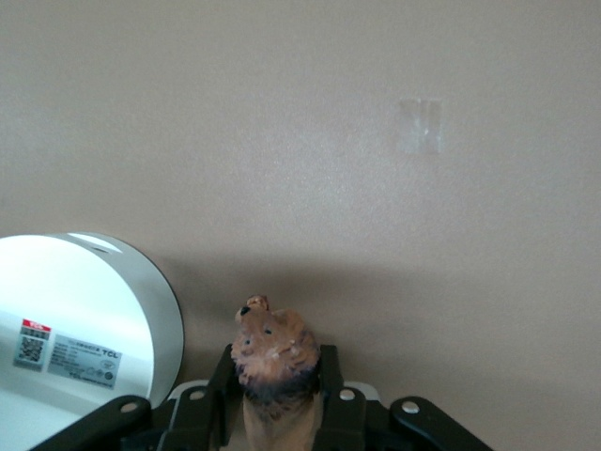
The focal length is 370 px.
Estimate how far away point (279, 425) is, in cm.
14.0
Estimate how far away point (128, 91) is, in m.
0.201
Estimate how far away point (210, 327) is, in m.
0.201
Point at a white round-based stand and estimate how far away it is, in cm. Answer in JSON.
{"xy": [84, 318], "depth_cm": 17.2}
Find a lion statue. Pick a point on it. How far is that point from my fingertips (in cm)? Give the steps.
Where the fingertips would meet: pixel (280, 367), depth ≈ 16.4 cm
Lion statue: pixel (272, 348), depth ≈ 13.2 cm
Forward = object depth − fingertip depth = 13.2 − 16.4 = -3.2 cm
Right of the fingertips ≈ -0.1 cm
Down from the fingertips ≈ -1.9 cm
Total distance = √(forward² + right² + down²) = √((-3.2)² + (-0.1)² + (-1.9)²) = 3.7 cm
